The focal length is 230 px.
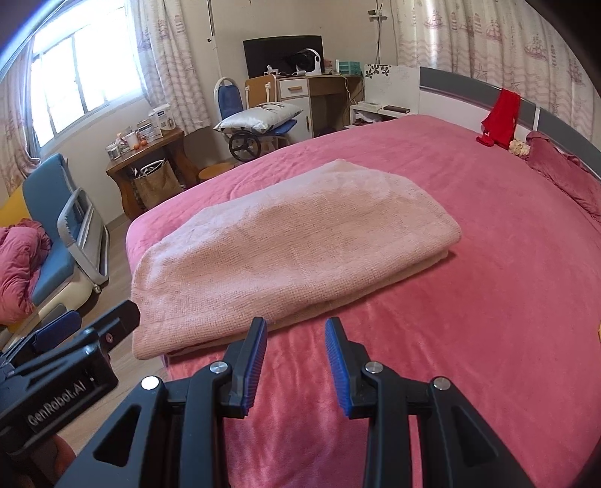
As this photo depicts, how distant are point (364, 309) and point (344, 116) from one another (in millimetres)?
2187

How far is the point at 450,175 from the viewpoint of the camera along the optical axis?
56.0cm

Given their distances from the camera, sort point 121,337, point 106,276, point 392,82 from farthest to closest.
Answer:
point 392,82 → point 106,276 → point 121,337

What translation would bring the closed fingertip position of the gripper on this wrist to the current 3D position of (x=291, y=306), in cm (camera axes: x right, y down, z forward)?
(-0.8, 1.9, 12.9)

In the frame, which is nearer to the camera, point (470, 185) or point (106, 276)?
point (470, 185)

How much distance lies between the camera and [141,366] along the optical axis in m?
0.699

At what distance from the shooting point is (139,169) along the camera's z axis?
108.7cm

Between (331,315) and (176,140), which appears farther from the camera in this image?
(176,140)

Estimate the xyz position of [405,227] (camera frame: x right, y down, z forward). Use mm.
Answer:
(152, -42, 297)

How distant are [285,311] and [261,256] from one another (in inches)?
3.08

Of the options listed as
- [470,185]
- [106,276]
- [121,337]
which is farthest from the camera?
[106,276]

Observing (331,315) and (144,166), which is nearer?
(331,315)

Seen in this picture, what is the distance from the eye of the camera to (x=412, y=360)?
9.01 inches

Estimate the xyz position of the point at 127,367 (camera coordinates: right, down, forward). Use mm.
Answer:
(-708, 460, 690)

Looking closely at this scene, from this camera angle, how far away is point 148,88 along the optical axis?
0.972 metres

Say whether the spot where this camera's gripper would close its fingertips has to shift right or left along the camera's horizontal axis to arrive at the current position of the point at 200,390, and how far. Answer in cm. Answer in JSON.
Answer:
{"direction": "left", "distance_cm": 3.4}

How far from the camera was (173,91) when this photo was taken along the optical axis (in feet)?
3.454

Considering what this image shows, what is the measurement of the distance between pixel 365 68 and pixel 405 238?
2218 millimetres

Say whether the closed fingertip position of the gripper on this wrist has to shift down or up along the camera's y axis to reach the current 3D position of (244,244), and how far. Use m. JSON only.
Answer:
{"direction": "up", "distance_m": 0.053}

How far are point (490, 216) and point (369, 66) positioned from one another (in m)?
2.015

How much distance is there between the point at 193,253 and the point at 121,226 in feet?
5.637

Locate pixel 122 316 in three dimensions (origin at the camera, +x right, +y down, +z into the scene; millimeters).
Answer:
(-105, 36, 107)

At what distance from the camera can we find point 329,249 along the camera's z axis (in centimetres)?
29.0

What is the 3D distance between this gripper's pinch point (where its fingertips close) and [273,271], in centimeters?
15.6

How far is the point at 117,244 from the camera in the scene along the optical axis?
1.289 metres

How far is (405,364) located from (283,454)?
170mm

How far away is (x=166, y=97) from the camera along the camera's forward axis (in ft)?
3.475
